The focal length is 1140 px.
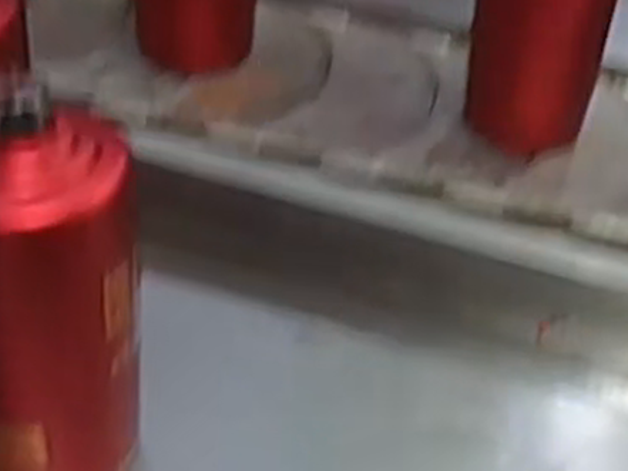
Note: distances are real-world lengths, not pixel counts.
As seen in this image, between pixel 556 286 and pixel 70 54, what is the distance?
356mm

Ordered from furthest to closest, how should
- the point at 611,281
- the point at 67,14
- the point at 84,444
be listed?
the point at 67,14 → the point at 611,281 → the point at 84,444

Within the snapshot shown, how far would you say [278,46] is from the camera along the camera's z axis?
78.2cm

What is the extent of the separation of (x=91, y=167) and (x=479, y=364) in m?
0.257

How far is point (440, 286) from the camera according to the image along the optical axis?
625 millimetres

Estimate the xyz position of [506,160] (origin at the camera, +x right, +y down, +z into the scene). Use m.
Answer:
(0.117, -0.046, 0.688)

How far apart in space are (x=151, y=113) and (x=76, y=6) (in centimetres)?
15.2

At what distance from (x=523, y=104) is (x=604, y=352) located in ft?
0.519

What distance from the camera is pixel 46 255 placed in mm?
438

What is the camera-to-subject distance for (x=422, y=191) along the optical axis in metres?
0.660

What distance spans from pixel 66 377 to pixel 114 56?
1.132 ft

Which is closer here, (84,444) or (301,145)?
(84,444)

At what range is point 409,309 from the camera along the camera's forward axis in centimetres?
62.8

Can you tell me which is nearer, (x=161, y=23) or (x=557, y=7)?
(x=557, y=7)

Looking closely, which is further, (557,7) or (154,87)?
(154,87)

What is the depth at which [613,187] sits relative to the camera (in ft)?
2.203

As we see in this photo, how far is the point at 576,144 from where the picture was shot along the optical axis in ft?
2.316

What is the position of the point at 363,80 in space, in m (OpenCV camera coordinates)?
(0.033, -0.104, 0.759)

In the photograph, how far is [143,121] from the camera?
0.695 meters

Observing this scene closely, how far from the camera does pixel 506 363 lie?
0.613 m

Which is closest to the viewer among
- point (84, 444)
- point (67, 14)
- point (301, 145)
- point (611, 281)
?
point (84, 444)

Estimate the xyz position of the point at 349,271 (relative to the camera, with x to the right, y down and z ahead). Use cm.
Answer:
(2.0, 1.9, 63.3)

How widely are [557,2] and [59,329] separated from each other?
1.139ft
